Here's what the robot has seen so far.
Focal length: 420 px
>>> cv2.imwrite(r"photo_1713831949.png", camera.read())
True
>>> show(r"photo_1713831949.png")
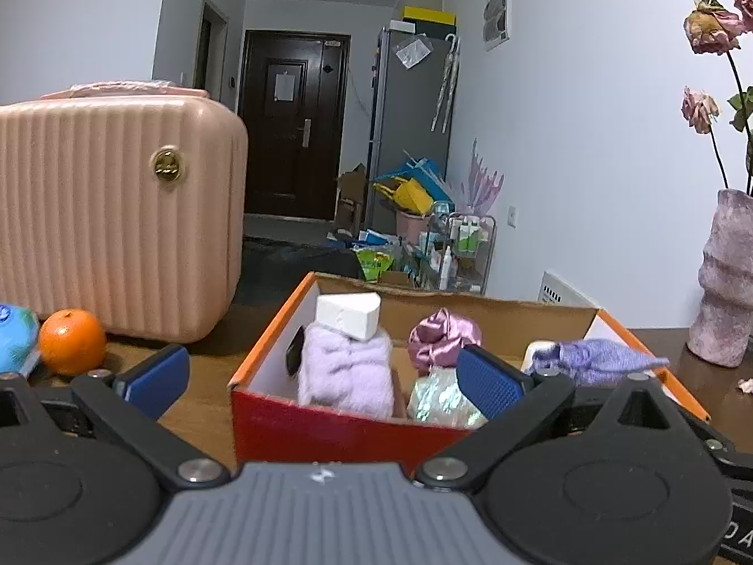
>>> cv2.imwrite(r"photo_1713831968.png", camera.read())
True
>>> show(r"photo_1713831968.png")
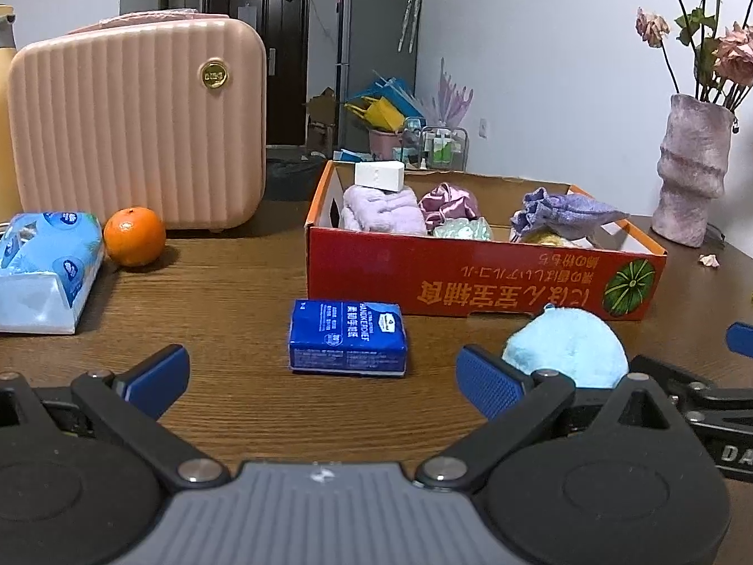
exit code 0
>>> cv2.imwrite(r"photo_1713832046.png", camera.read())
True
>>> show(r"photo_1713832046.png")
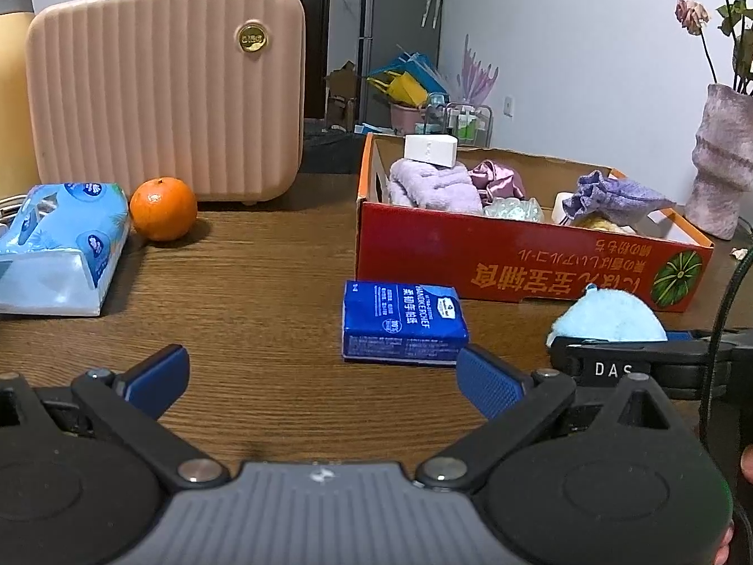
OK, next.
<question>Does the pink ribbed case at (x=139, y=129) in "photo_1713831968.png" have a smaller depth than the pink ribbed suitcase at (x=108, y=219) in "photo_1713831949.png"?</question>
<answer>Nope</answer>
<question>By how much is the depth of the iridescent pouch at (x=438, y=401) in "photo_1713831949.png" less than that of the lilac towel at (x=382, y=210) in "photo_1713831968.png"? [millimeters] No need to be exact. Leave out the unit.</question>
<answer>64</answer>
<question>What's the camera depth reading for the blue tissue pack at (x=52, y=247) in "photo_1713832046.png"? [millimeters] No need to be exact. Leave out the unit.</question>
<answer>231</answer>
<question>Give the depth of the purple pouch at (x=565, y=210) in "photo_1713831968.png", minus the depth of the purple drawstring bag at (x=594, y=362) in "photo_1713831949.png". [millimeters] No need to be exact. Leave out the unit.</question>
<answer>94</answer>
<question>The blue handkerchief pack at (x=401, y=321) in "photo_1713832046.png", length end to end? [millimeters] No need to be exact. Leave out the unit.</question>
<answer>72</answer>
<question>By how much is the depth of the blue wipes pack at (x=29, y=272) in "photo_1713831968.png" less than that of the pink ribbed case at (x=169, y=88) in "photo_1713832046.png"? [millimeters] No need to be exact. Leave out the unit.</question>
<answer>110</answer>
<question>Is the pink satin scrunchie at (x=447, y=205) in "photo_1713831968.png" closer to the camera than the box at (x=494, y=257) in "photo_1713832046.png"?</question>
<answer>Nope</answer>
